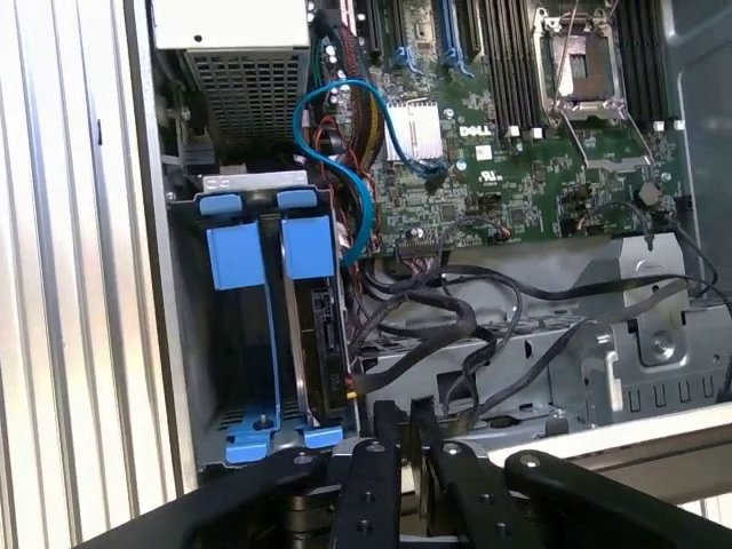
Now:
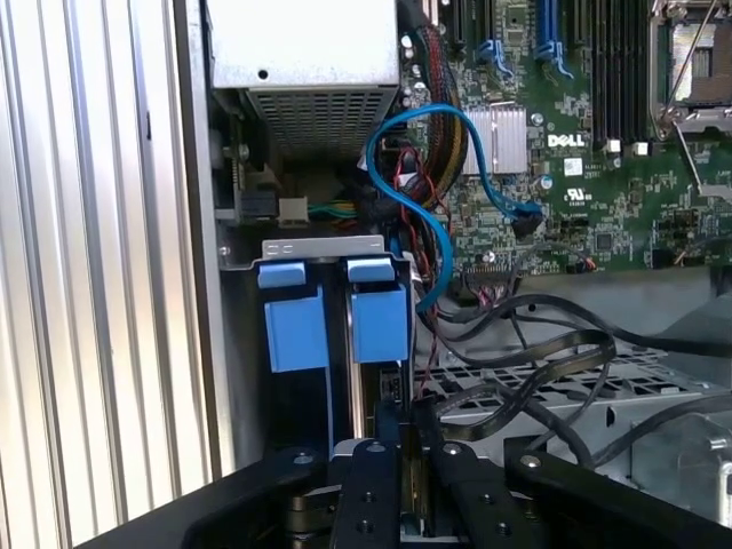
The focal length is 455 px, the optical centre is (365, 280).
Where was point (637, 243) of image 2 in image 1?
[546, 216]
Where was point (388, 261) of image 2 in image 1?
[311, 191]
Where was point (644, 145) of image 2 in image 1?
[539, 130]
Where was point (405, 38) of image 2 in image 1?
[327, 45]
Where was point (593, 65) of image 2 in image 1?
[491, 69]
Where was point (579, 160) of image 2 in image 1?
[488, 147]
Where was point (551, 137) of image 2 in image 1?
[462, 128]
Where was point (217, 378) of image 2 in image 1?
[166, 288]
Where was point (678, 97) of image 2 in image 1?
[563, 93]
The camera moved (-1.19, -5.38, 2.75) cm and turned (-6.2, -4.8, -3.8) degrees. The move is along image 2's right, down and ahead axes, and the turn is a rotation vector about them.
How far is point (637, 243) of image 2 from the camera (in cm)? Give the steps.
In image 1: (546, 216)
Lens distortion: small
With the camera's turn undone = (546, 216) rotated by (6.2, 4.8, 3.8) degrees = (602, 176)
Disparity in y = 176 − 243 = -67 px
Pixels from centre = 176 − 280 = -104 px
Depth = (focal length × move down − pixels from centre × move ahead) / disparity = (455 × (-5.38) − (-104) × 2.75) / (-67) = (-2447.9 − (-286)) / (-67) = -2161.9 / (-67) = 32.3 cm
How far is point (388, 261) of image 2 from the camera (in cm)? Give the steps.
In image 1: (311, 191)
Lens distortion: small
With the camera's turn undone = (311, 191) rotated by (6.2, 4.8, 3.8) degrees = (356, 137)
Disparity in y = 137 − 261 = -124 px
Pixels from centre = 137 − 280 = -143 px
Depth = (focal length × move down − pixels from centre × move ahead) / disparity = (455 × (-5.38) − (-143) × 2.75) / (-124) = (-2447.9 − (-393.25)) / (-124) = -2054.65 / (-124) = 16.6 cm
